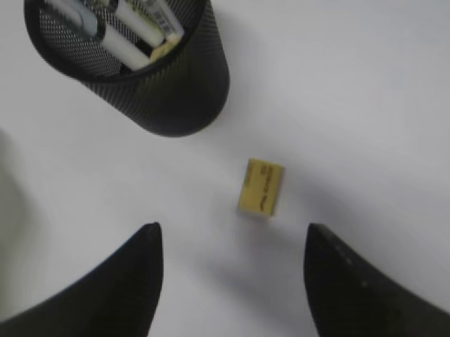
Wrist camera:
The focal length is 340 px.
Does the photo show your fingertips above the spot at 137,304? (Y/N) Y
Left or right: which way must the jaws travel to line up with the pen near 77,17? left
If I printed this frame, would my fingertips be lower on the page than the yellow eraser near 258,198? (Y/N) Y
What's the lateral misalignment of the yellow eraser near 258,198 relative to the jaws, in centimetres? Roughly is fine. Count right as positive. 2
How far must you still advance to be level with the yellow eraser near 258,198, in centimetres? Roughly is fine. 9
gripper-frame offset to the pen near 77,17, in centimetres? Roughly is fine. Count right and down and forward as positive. -7, -8, 7
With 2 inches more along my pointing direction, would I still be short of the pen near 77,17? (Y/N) Y
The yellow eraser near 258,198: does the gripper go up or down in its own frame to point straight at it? down
